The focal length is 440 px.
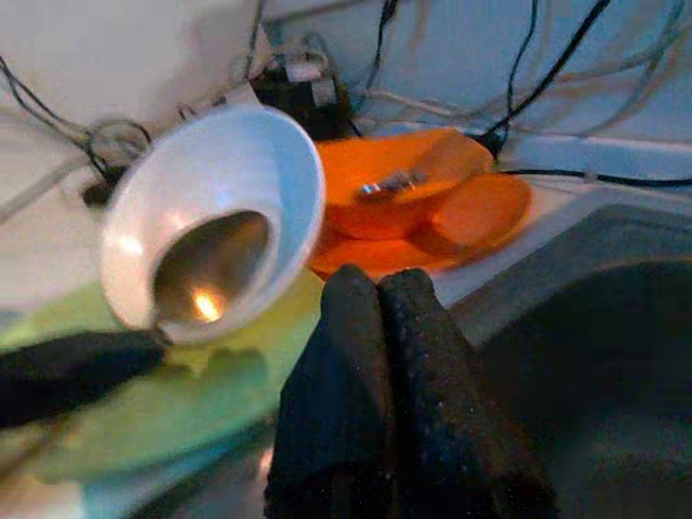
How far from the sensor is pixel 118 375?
7.20 inches

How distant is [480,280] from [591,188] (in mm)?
192

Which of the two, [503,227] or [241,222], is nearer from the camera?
[241,222]

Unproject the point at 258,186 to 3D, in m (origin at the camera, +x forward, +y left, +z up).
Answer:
(0.315, 0.063, 0.049)

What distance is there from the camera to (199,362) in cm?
24.1

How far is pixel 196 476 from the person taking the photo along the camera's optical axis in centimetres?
18.6

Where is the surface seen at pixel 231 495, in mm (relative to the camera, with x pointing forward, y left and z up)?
(177, 47, -100)

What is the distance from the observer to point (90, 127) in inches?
26.11

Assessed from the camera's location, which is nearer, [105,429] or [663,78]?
[105,429]

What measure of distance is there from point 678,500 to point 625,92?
33.1cm

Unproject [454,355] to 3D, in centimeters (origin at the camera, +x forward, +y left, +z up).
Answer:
(6.6, -1.7, -1.5)

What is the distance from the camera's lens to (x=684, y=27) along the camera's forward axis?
0.33 metres

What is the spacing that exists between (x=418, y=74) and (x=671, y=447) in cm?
47.5

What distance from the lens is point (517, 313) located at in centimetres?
26.9

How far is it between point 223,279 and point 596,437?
32.0 centimetres

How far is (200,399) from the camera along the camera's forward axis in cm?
21.8

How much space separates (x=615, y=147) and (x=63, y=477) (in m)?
0.48

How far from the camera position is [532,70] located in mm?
423

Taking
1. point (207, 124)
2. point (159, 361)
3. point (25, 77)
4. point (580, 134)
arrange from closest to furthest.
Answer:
1. point (159, 361)
2. point (207, 124)
3. point (580, 134)
4. point (25, 77)

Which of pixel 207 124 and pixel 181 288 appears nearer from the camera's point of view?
pixel 181 288

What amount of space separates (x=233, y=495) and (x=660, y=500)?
1.054 feet

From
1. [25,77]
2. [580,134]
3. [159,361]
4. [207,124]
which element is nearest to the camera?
[159,361]

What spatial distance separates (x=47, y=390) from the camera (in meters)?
0.17
